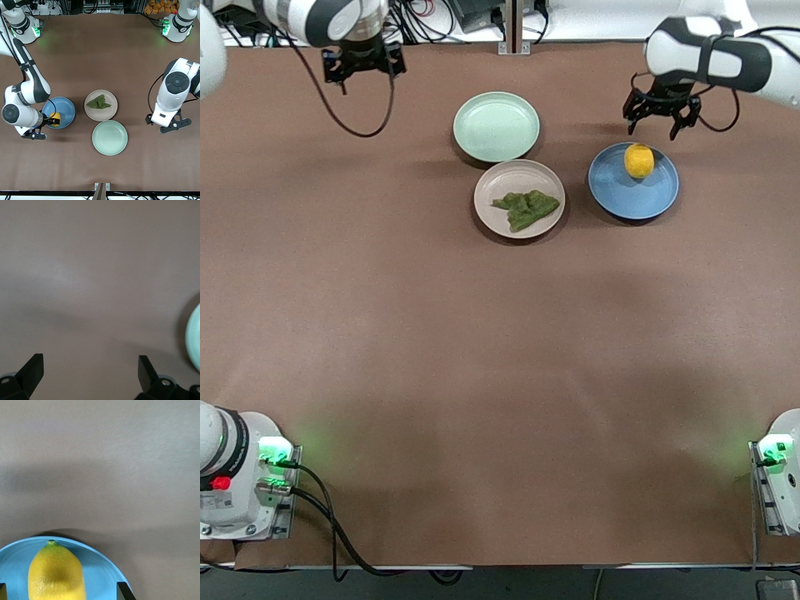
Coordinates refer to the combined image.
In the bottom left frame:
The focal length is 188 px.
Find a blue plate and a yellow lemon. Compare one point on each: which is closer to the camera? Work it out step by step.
Blue plate: at (3, 568), depth ≈ 23.6 cm
Yellow lemon: at (56, 583), depth ≈ 17.9 cm
Compare the depths: 17.9 < 23.6
Answer: yellow lemon
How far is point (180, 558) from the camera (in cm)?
22.0
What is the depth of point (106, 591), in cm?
23.2
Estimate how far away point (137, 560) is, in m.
0.227
